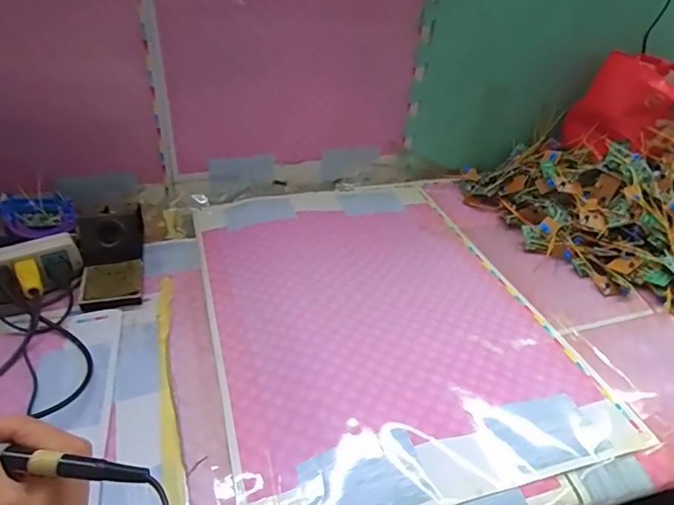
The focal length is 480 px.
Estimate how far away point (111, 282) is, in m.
0.584
